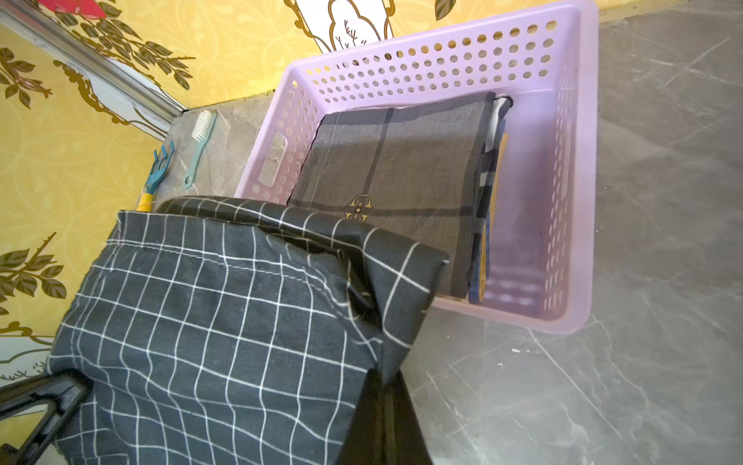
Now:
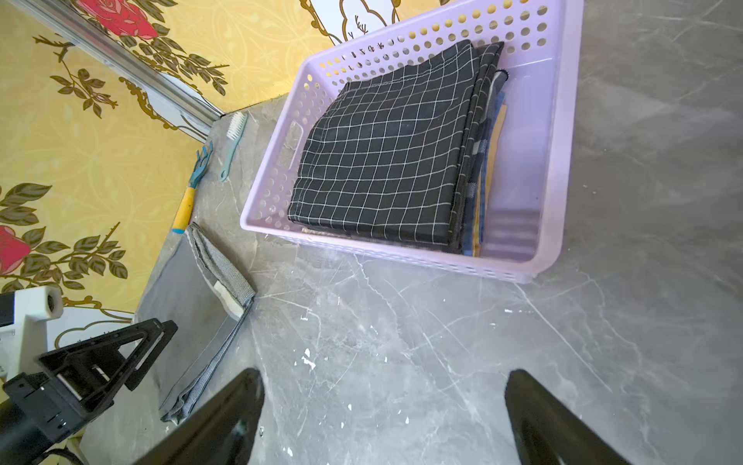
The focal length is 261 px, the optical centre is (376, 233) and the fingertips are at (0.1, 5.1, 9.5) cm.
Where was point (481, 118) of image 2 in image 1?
[489, 151]
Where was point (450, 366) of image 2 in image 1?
[456, 409]
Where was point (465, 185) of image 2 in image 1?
[474, 221]
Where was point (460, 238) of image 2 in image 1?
[469, 285]
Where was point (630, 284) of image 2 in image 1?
[635, 327]
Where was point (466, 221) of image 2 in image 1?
[474, 259]
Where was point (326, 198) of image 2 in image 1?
[324, 229]
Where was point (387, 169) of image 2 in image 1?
[393, 207]
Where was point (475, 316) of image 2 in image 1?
[481, 355]
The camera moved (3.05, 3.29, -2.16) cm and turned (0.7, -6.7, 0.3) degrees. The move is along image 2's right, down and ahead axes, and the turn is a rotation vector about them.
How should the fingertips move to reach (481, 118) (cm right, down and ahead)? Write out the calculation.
Match in image 1: (489, 151)
Lens distortion: small
Without the rotation = (489, 151) rotated by (-0.7, 6.7, -0.3) degrees = (526, 149)
Disparity in x = 526 − 481 = 45 px
Pixels from centre = 526 − 376 = 150 px
Depth = (focal length × move right − pixels from centre × move ahead) / disparity = (261 × 3.05 − 150 × (-2.16)) / 45 = (796.05 − (-324)) / 45 = 1120.05 / 45 = 24.9 cm
Right of the camera ≈ 10.0 cm
Down from the camera ≈ -10.2 cm
From the fingertips = (right, down, depth) − fingertips = (10.0, -10.2, 24.9) − (0.1, 5.1, 9.5) = (9.9, -15.3, 15.4) cm
Is that point where the fingertips would close? no
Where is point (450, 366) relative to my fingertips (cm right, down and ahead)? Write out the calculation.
Match in image 1: (456, 409)
Lens distortion: small
Without the rotation = (456, 409) rotated by (-0.7, 6.7, -0.3) degrees = (493, 421)
Disparity in y = 421 − 366 = 55 px
Pixels from centre = 421 − 233 = 188 px
Depth = (focal length × move down − pixels from centre × move ahead) / disparity = (261 × 3.29 − 188 × (-2.16)) / 55 = (858.69 − (-406.08)) / 55 = 1264.77 / 55 = 23.0 cm
Right of the camera ≈ 6.5 cm
Down from the camera ≈ 10.9 cm
From the fingertips = (right, down, depth) − fingertips = (6.5, 10.9, 23.0) − (0.1, 5.1, 9.5) = (6.4, 5.8, 13.5) cm
Is that point where the fingertips would close? no
